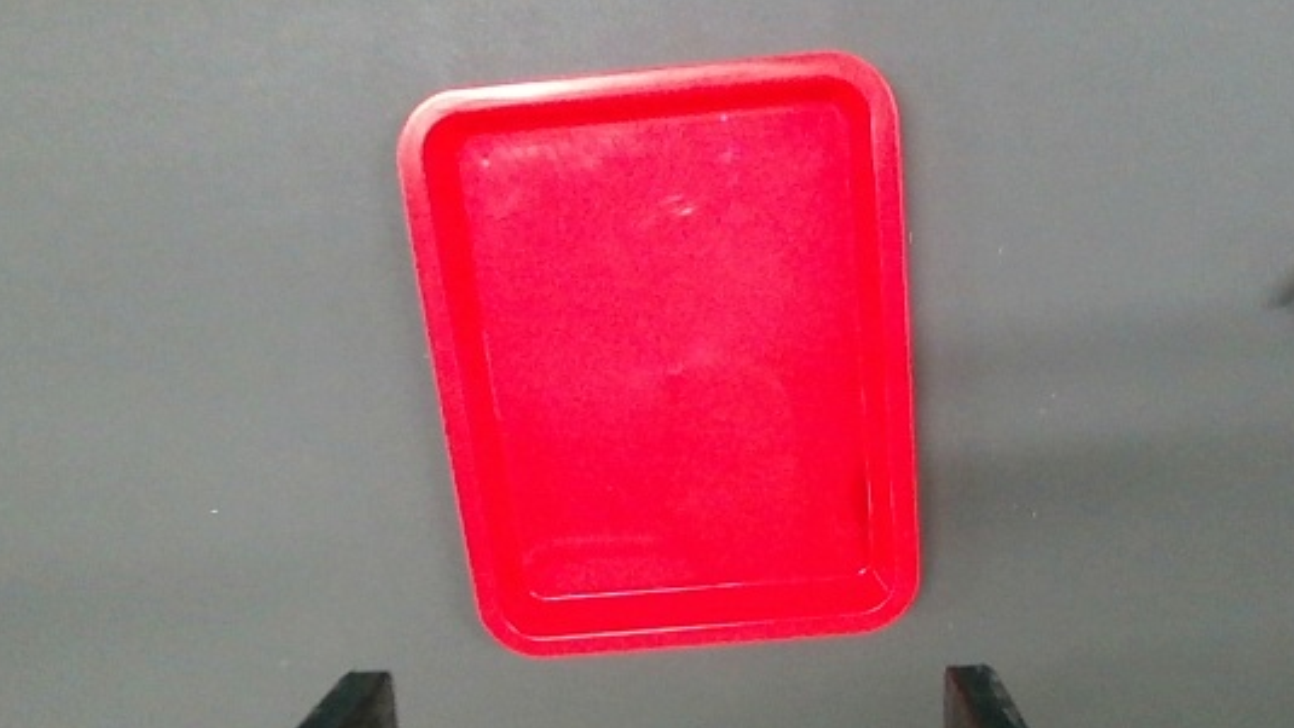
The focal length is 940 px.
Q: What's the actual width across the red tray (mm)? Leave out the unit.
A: 264
